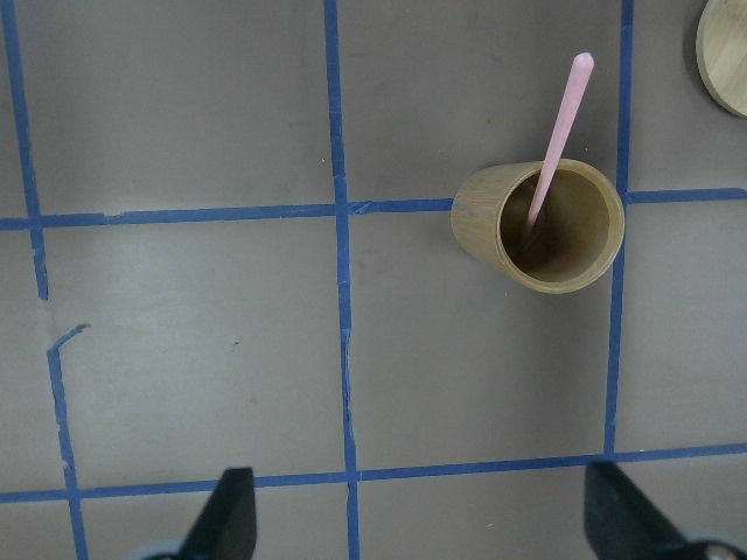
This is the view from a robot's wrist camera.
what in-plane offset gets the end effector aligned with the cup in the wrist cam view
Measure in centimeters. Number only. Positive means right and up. (+12.8, +5.8)
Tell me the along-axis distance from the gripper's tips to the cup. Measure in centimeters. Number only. 23.2
